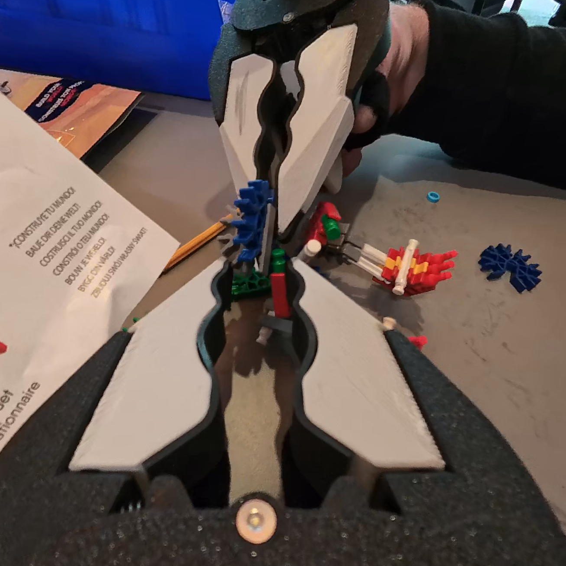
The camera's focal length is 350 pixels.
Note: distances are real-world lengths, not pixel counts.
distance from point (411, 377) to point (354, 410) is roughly 1.8cm
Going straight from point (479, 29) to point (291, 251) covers 19.5cm.
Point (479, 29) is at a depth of 25.0cm.
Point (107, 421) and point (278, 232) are 10.1cm apart.
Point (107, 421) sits 6.7cm from the camera.
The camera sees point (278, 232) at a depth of 14.9cm.
